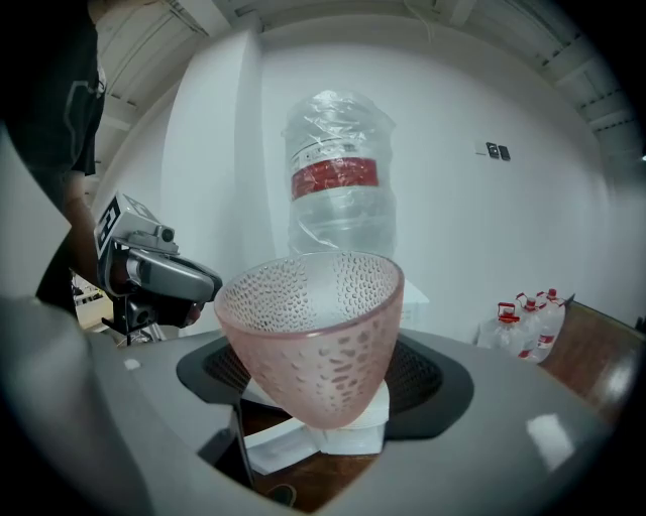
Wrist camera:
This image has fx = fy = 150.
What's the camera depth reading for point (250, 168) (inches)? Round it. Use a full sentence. From where the picture was taken, point (250, 168) is about 24 inches away.
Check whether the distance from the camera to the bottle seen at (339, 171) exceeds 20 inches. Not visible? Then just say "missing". No
